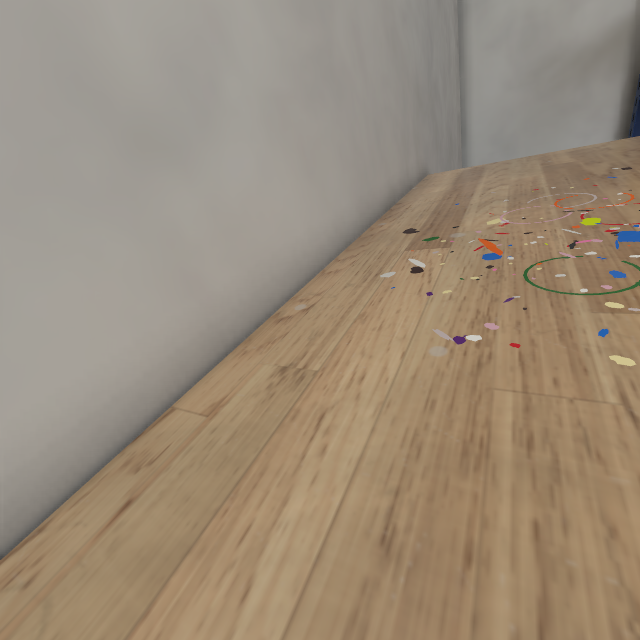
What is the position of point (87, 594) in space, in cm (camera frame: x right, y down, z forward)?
(-7.4, 8.7, 10.3)

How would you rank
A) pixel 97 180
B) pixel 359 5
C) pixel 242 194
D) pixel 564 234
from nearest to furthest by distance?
pixel 97 180 → pixel 242 194 → pixel 564 234 → pixel 359 5

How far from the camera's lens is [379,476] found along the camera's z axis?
11.6cm

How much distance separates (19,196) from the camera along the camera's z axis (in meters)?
0.12

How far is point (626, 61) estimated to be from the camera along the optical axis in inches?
35.15

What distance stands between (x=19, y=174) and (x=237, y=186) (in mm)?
120

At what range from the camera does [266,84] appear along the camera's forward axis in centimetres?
24.5

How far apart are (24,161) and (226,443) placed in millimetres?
138

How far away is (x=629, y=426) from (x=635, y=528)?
0.124 feet

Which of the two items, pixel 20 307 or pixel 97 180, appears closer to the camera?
pixel 20 307

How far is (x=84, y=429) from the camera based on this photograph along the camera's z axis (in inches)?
5.76

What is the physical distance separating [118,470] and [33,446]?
3.4cm

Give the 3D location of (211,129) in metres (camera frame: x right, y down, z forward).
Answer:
(-0.067, -0.118, 0.202)

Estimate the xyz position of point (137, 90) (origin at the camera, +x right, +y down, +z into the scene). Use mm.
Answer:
(-90, -114, 162)

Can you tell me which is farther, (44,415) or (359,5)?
(359,5)

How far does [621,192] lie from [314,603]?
0.42m

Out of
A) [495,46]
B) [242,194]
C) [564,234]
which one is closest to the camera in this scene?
[242,194]

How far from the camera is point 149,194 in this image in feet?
0.55

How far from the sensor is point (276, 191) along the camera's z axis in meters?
0.26

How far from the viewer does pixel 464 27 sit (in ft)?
3.28

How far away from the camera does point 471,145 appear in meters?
1.14

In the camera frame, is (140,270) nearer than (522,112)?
Yes

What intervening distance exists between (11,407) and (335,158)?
32.7cm
